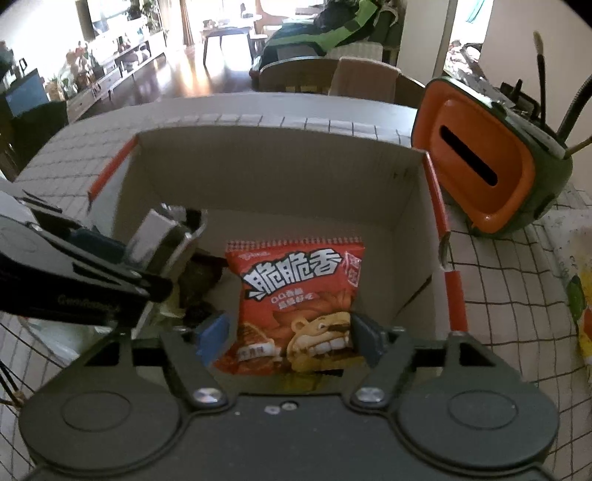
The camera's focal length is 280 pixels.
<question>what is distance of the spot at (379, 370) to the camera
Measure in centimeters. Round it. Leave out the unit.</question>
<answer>7</answer>
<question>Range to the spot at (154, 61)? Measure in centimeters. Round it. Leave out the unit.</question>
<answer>306</answer>
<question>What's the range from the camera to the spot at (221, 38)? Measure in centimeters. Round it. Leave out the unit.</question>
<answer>276</answer>
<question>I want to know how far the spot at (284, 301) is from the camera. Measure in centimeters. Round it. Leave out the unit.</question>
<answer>13</answer>
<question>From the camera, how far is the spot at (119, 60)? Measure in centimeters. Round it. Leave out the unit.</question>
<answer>226</answer>
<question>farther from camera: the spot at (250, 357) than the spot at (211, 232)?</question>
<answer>no</answer>
